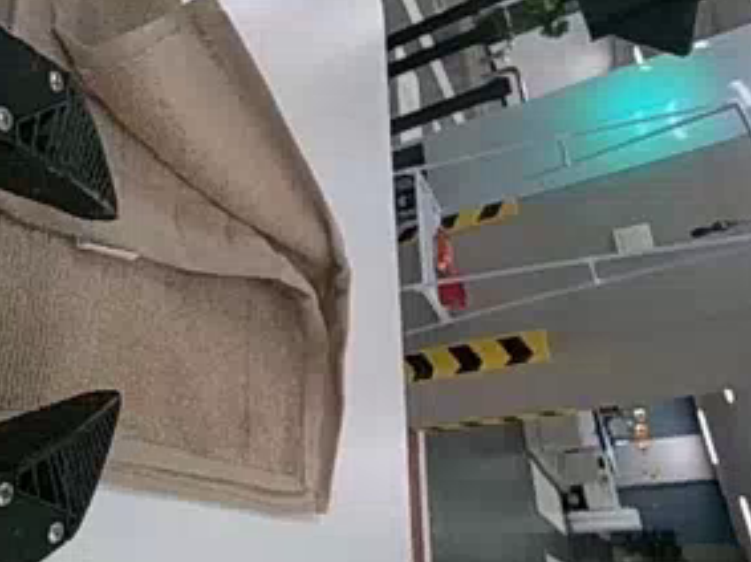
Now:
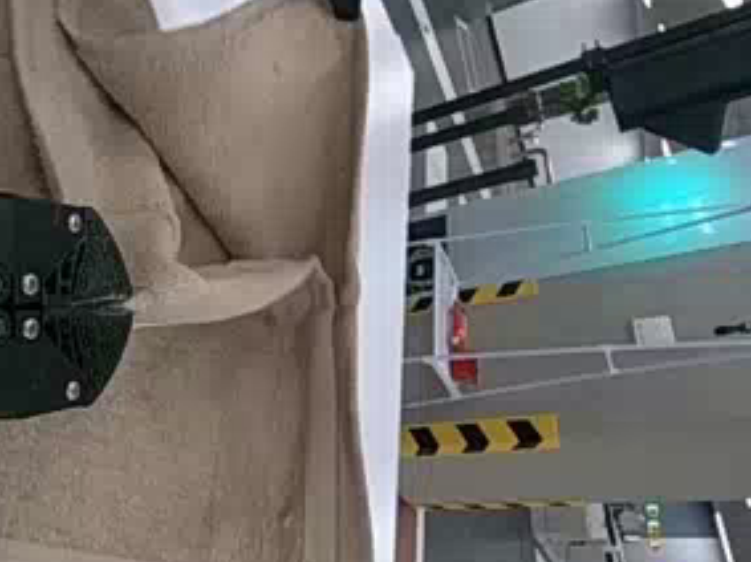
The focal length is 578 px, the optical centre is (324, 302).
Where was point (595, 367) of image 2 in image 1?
[580, 279]
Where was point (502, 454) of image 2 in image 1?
[496, 372]
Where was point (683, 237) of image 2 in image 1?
[657, 143]
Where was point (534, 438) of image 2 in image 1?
[525, 353]
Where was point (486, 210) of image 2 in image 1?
[462, 135]
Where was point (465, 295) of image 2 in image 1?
[448, 221]
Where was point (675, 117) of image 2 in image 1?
[645, 20]
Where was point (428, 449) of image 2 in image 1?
[424, 373]
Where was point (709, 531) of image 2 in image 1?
[693, 428]
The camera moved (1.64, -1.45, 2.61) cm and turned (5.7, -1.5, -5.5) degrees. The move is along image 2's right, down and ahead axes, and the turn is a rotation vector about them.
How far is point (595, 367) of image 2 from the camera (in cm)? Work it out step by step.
Same point in image 1: (580, 279)
Lens distortion: small
Without the rotation = (580, 279) rotated by (-5.7, 1.5, 5.5) degrees = (597, 362)
Parallax in y = 362 - 367 = -5 px, too small to triangulate
Depth by eye ≈ 207.9 cm
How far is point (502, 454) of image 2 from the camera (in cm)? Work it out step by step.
Same point in image 1: (496, 372)
Lens distortion: small
Without the rotation = (496, 372) rotated by (-5.7, 1.5, 5.5) degrees = (505, 449)
Parallax in y = 449 - 454 = -5 px, too small to triangulate
Depth by eye ≈ 221.0 cm
